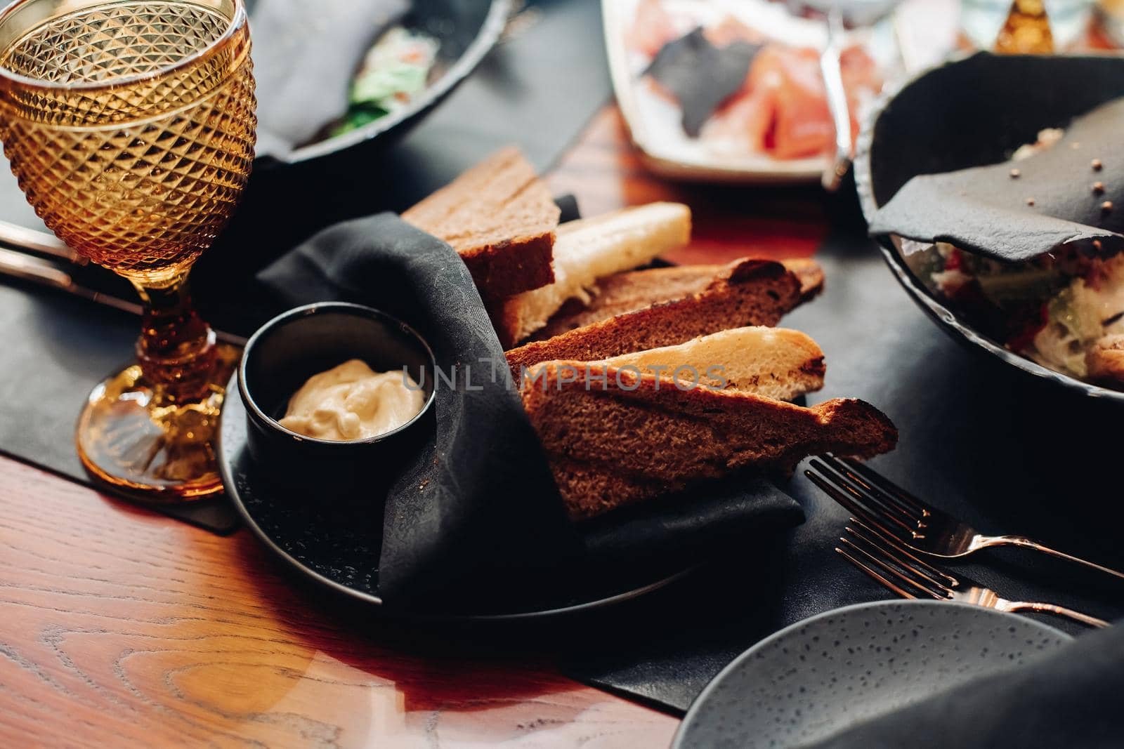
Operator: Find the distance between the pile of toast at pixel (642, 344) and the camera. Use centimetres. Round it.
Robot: ~54 centimetres.
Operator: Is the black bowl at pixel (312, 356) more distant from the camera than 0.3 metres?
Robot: Yes.
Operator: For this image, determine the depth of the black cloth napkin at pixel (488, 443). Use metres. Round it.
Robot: ~0.47 metres.
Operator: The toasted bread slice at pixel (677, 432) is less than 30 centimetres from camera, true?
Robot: No.
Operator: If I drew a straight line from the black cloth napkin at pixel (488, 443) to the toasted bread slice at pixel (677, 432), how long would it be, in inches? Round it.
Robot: ~3 inches.
